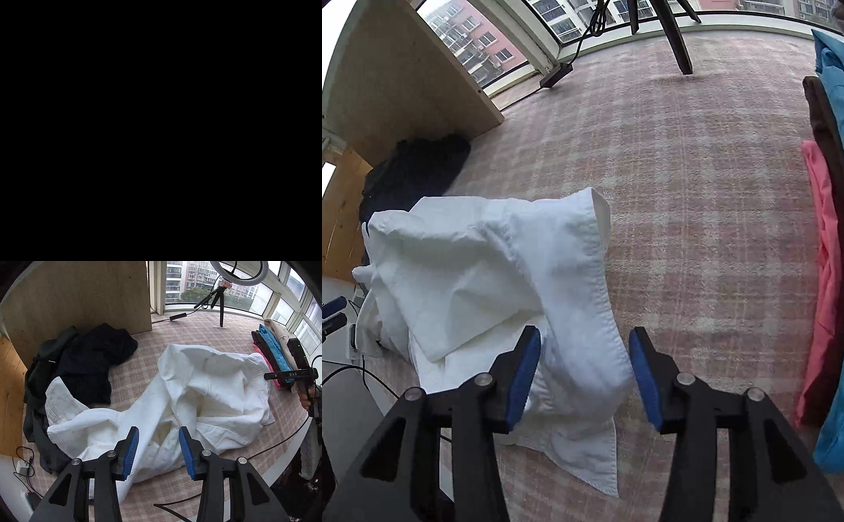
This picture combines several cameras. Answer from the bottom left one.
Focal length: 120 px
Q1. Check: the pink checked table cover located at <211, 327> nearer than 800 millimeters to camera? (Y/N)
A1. Y

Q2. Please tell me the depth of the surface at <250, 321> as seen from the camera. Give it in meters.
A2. ~0.476 meters

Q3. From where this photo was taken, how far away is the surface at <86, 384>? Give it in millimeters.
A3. ~217 millimeters

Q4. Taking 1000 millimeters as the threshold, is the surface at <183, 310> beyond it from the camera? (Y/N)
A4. N

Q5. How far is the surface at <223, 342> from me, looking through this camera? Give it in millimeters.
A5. ~370 millimeters

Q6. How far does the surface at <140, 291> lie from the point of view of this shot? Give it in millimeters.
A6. ~266 millimeters

